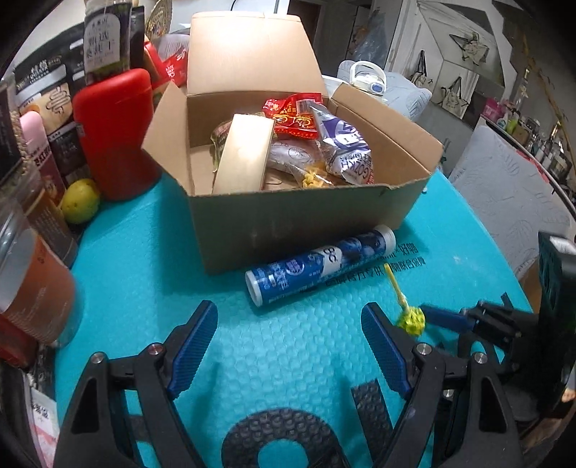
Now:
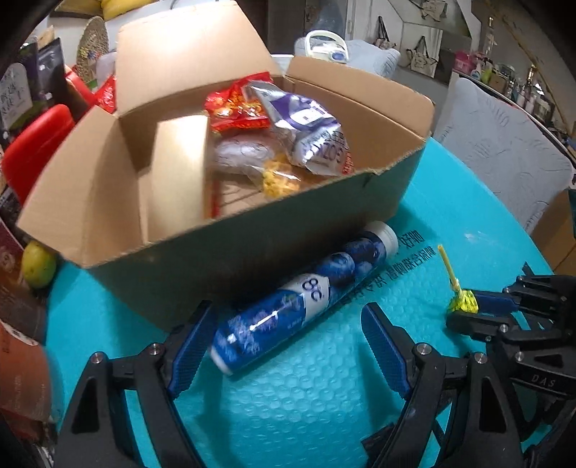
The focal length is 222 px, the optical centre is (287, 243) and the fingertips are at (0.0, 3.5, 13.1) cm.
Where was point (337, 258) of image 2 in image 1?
[349, 240]
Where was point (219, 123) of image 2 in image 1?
[275, 126]
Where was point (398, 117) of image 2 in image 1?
[414, 153]
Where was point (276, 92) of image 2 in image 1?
[327, 114]
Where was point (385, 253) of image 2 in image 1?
[384, 246]
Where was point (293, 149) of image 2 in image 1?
[331, 161]
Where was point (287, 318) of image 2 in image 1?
[310, 268]
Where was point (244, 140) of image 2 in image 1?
[292, 145]
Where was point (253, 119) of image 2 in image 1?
[303, 130]
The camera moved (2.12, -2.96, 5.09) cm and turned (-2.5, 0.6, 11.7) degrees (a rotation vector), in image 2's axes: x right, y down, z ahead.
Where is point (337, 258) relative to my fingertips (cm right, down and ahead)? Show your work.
Match in image 1: (349, 240)
Lens distortion: small
With the camera's turn undone = (349, 240) rotated by (2.5, -0.6, -11.7) degrees = (344, 218)
Shift in y = 218 − 258 = -40 px
Pixels from centre = 218 − 243 = -25 px
Depth = (focal length × move down − pixels from centre × move ahead) ÷ shift = (222 × (-2.96) − (-25) × 5.09) ÷ (-40) = (-657.12 − (-127.25)) ÷ (-40) = -529.87 ÷ (-40) = 13.2 cm
Right of the camera = (x − centre x) × depth ÷ focal length = (337 − 287) × 13.2 ÷ 222 = 3.0 cm
Down from the camera = (y − centre y) × depth ÷ focal length = (258 − 243) × 13.2 ÷ 222 = 0.9 cm
Offset = (right, down, depth) − fingertips = (3.0, 0.9, 13.2) − (0.0, 3.5, 13.1) = (3.0, -2.6, 0.1) cm
Would closing now pinch that exact spot? no
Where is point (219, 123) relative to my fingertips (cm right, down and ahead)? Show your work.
Match in image 1: (275, 126)
Lens distortion: too large to triangulate
Depth by eye ≈ 18.8 cm
Right of the camera ≈ -6.7 cm
Down from the camera ≈ -11.9 cm
Offset = (right, down, depth) − fingertips = (-6.7, -11.9, 18.8) − (0.0, 3.5, 13.1) = (-6.7, -15.4, 5.7) cm
Would closing now pinch that exact spot? no
